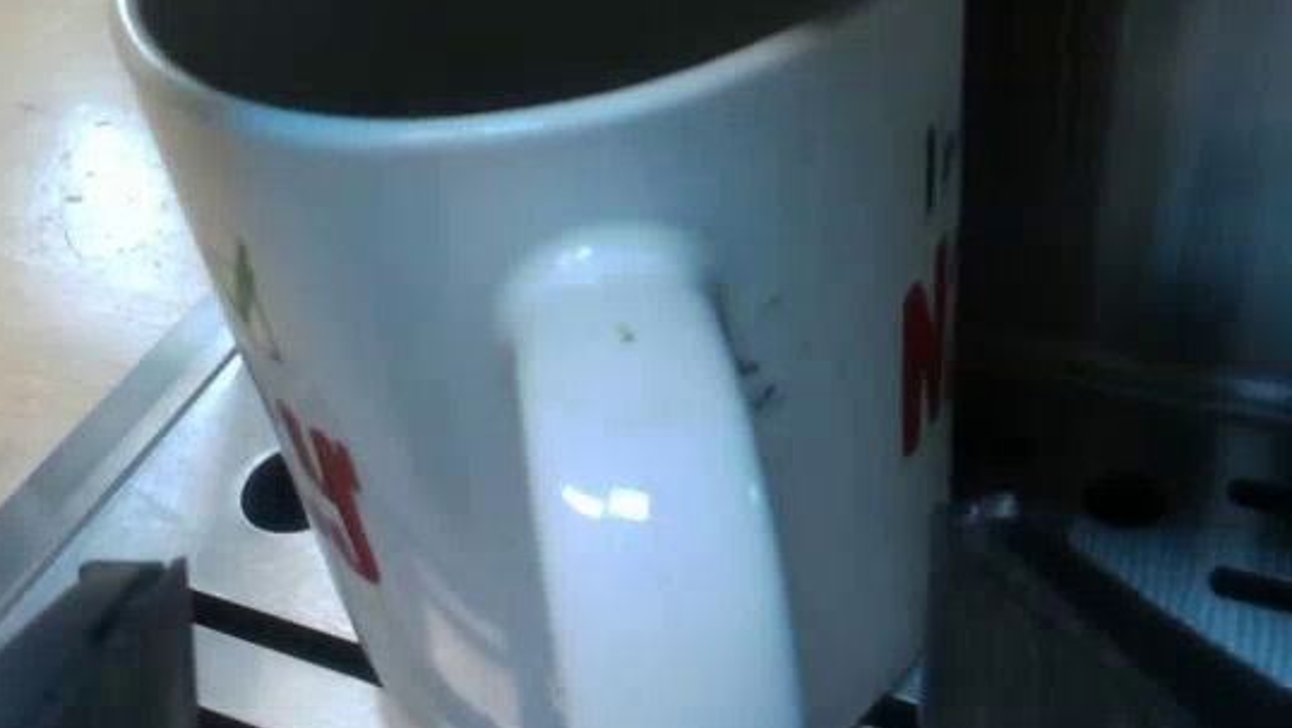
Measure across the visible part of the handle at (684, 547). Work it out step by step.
Actual size ≈ 1.5 cm
Edge pixels: (542, 569), (773, 534)
Size in the image = √((773 - 542)² + (569 - 534)²) = 234 px
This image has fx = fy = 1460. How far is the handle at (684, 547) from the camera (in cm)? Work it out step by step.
Distance from the camera = focal length · actual size / size in the image = 1460 · 1.5 / 234 = 9.4 cm
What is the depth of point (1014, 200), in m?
0.199
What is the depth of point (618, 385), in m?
0.104
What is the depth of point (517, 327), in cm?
11.5
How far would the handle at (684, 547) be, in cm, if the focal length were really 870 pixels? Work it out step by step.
Distance from the camera = focal length · actual size / size in the image = 870 · 1.5 / 234 = 5.6 cm
